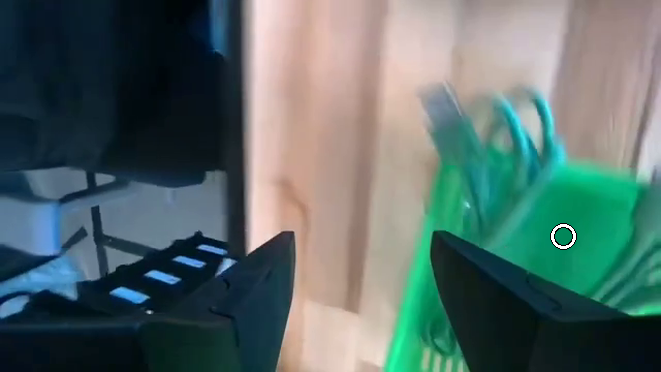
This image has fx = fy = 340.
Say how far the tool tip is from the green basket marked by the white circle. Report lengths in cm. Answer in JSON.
{"result_cm": 12.6}

